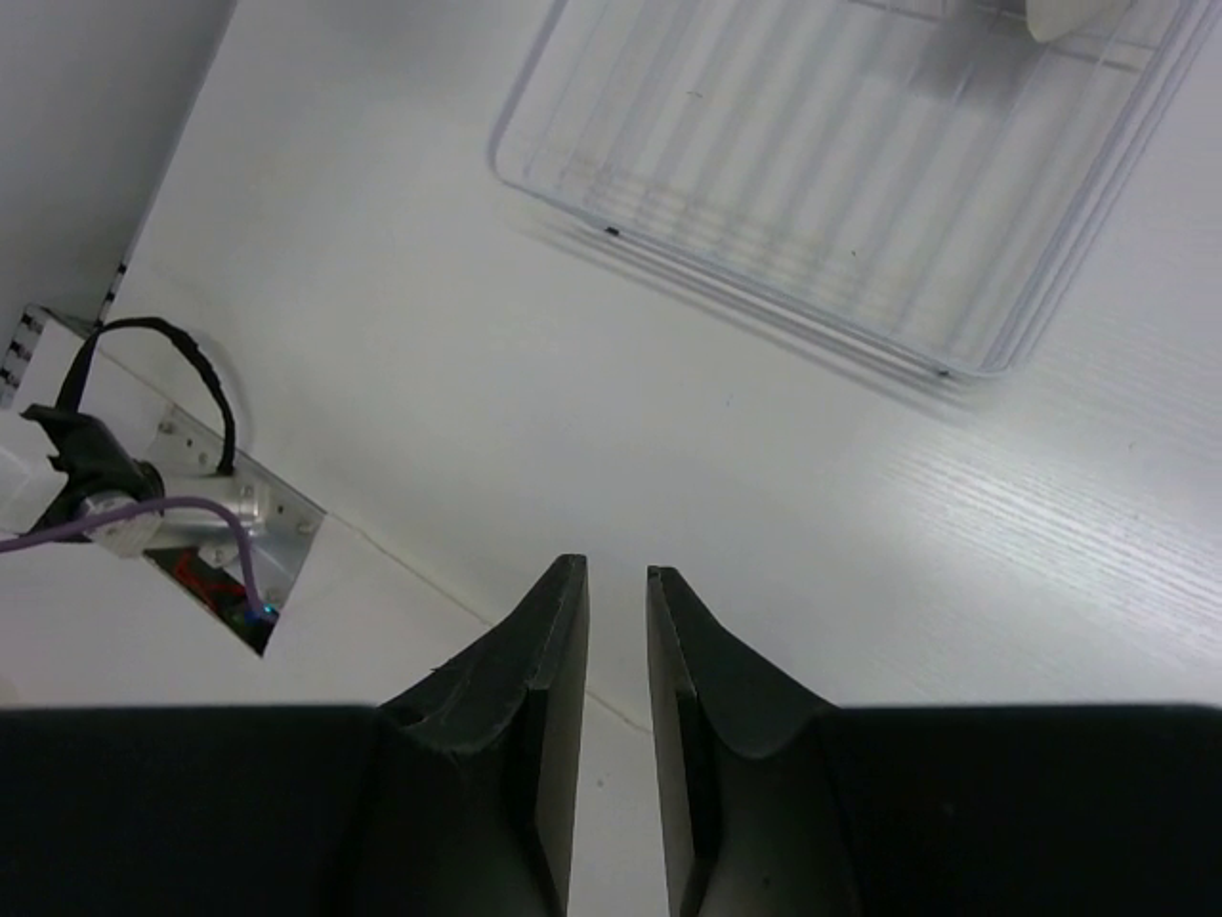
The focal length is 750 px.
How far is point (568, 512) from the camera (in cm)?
51.0
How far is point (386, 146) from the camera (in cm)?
59.1
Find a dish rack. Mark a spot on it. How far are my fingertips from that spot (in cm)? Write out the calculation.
Where the fingertips would meet: at (610, 577), depth ≈ 14.9 cm
Dish rack: at (898, 172), depth ≈ 44.7 cm
Forward = object depth − fingertip depth = 44.7 − 14.9 = 29.8 cm
Right of the fingertips ≈ 16.6 cm
Down from the fingertips ≈ -19.8 cm
Total distance = √(forward² + right² + down²) = √(29.8² + 16.6² + (-19.8)²) = 39.4 cm
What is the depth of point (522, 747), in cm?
6.4
